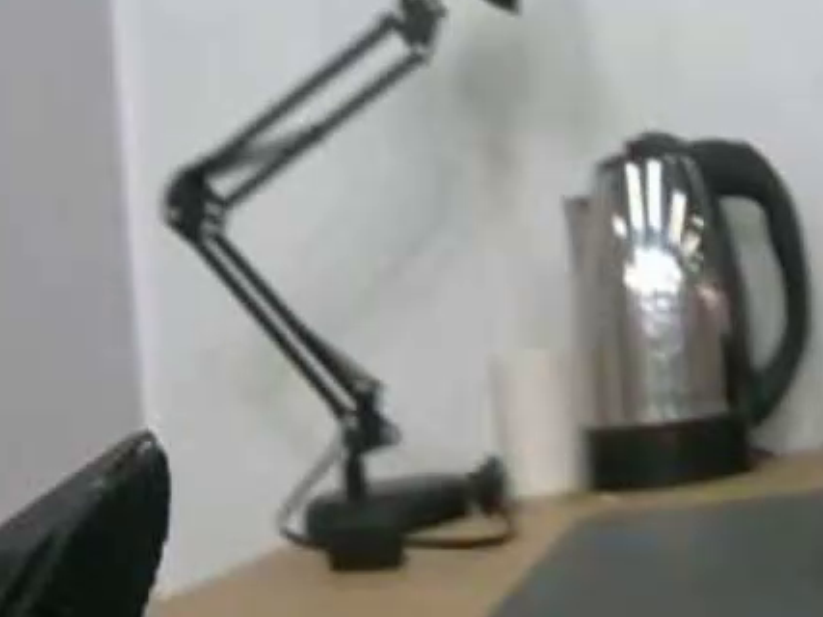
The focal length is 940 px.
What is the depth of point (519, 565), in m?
0.537
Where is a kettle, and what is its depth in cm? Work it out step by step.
Pixel: (681, 394)
Opposite edges: (577, 316), (809, 298)
Size in the image = √((809 − 577)² + (316 − 298)²) = 233 px
True size ≈ 20.5 cm
Distance = focal length × true size ÷ size in the image = 940 × 20.5 ÷ 233 = 82.7 cm
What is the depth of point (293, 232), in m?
1.041
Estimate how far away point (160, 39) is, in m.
1.085
